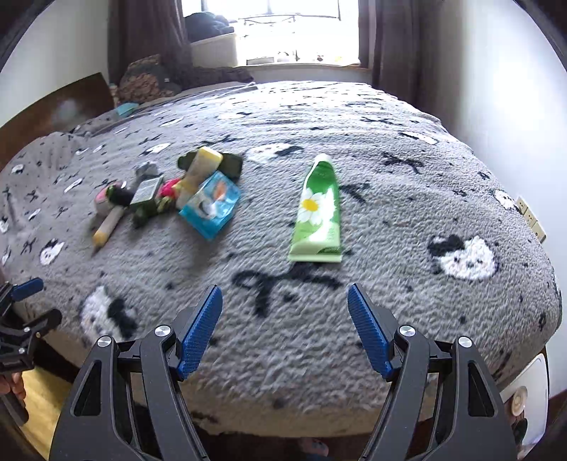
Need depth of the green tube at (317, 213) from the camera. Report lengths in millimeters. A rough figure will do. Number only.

214

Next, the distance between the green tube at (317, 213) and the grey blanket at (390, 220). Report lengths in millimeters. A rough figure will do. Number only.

81

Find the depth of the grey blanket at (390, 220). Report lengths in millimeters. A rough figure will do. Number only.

215

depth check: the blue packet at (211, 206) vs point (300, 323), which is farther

blue packet at (211, 206)

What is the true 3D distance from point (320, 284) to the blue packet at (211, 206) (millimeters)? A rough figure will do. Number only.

128

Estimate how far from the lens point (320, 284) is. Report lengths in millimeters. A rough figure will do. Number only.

165

